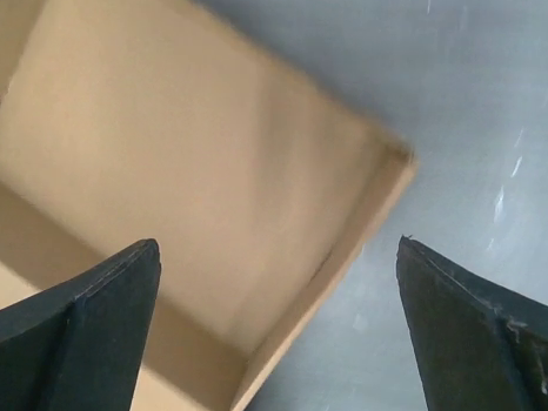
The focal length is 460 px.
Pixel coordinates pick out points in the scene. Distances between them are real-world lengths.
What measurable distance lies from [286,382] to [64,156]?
0.728 feet

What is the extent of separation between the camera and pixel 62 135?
32.1 cm

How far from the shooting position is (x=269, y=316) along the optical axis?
317 mm

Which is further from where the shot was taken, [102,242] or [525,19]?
[102,242]

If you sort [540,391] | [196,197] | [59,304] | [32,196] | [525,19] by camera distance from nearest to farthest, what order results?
[540,391] → [59,304] → [525,19] → [196,197] → [32,196]

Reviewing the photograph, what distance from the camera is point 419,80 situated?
266mm

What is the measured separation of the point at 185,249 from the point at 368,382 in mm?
153

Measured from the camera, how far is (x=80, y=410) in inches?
3.70

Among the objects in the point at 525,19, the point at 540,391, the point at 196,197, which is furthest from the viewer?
the point at 196,197

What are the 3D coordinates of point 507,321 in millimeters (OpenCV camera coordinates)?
(41, 20, 80)

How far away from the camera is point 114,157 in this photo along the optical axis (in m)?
0.316

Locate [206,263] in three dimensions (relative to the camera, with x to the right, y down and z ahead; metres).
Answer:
(-0.046, 0.040, 0.318)

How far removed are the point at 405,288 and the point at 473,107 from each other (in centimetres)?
16.6

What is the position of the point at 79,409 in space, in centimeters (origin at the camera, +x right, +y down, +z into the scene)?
(-3.9, 4.1, 9.3)

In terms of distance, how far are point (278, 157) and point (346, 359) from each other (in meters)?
0.143

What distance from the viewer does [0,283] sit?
28.4 centimetres

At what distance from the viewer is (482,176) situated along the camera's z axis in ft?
0.886

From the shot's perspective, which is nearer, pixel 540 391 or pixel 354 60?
pixel 540 391

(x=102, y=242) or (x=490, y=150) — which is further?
(x=102, y=242)

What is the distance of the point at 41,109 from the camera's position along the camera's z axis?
0.320m

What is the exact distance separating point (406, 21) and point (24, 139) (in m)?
0.270

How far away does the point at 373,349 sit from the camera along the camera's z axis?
1.005 ft

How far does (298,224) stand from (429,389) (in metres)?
0.185
